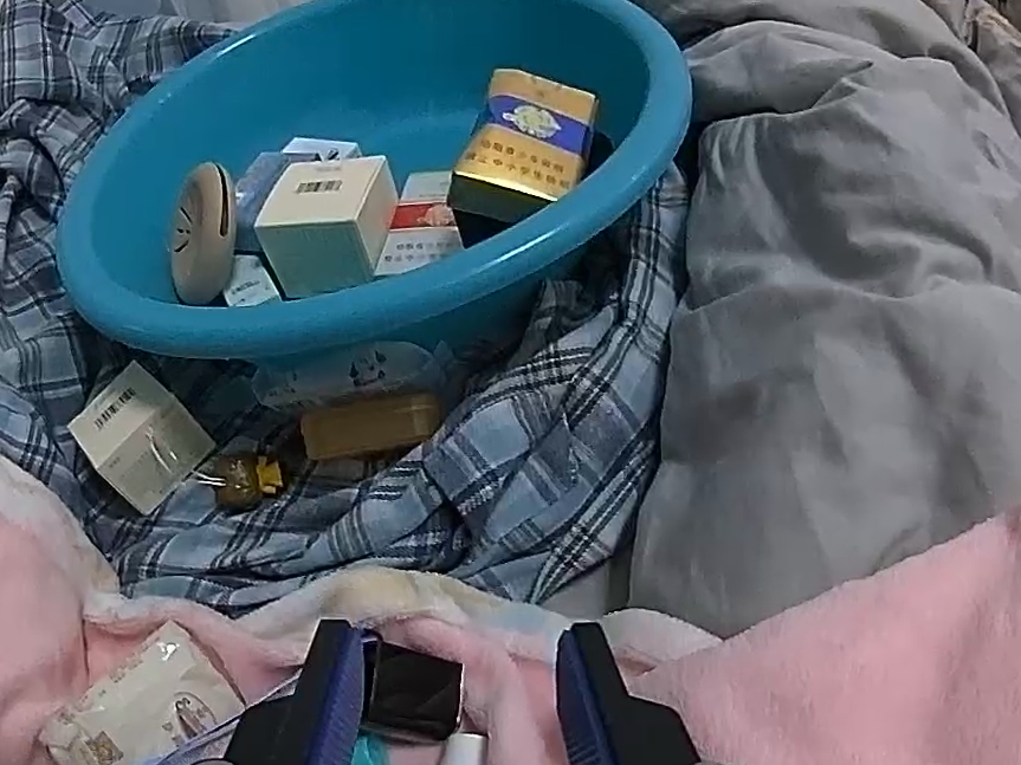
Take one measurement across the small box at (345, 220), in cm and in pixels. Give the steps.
Actual size ≈ 7.4 cm
Endpoints: (257, 239), (393, 211)
Apparent size = √((393 − 257)² + (239 − 211)²) = 139 px
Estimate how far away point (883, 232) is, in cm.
22.1
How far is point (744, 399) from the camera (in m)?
0.233
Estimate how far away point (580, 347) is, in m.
0.297
